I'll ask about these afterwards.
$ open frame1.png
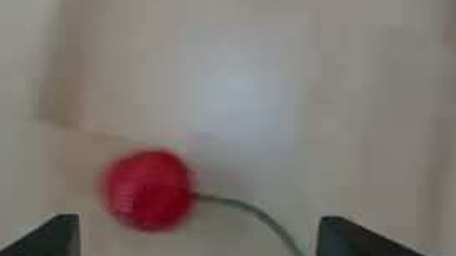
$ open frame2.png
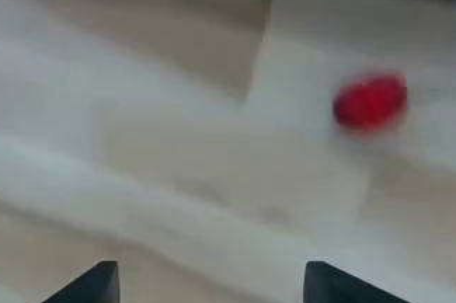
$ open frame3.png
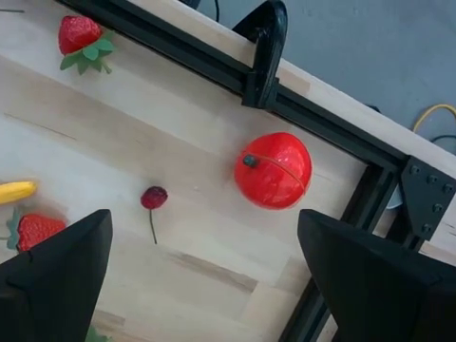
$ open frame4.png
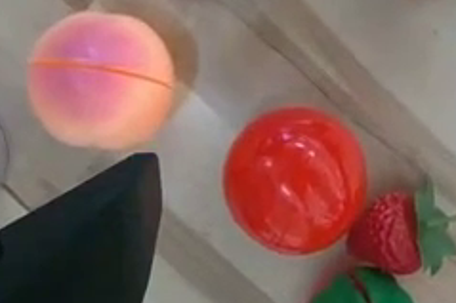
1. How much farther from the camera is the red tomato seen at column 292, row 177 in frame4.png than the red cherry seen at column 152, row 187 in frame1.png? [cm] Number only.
8.7
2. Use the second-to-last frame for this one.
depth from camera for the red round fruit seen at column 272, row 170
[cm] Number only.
22.1
